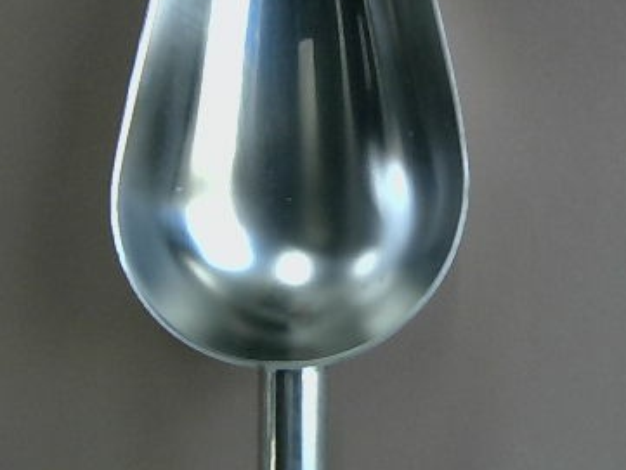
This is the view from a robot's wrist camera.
<question>Depth-wise, how much farther is pixel (130,314) than pixel (559,45)? Give it in millimeters. No need to be exact.</question>
<answer>Depth-wise, pixel (130,314) exceeds pixel (559,45) by 37mm.</answer>
<question>Length of the straight line joining pixel (559,45) and pixel (382,45)? Give it in millimeters. No need to be exact.</question>
<answer>Pixel (559,45) and pixel (382,45) sit about 57mm from each other.</answer>
<question>How far is pixel (541,65) from me, looking through this camera? Give it in millimeters. No need to be exact.</question>
<answer>Measured from the camera, pixel (541,65) is 238mm away.</answer>
<question>From where this photo was taken, how far away is pixel (202,404)? Give it in millimeters. No need to be exact.</question>
<answer>Measured from the camera, pixel (202,404) is 271mm away.</answer>
<question>Let me know the depth of pixel (349,231). Give it in millimeters. No need to be exact.</question>
<answer>Pixel (349,231) has a depth from the camera of 227mm.</answer>
<question>the depth at pixel (16,467)? Give it in millimeters. No need to be exact.</question>
<answer>Measured from the camera, pixel (16,467) is 286mm away.</answer>
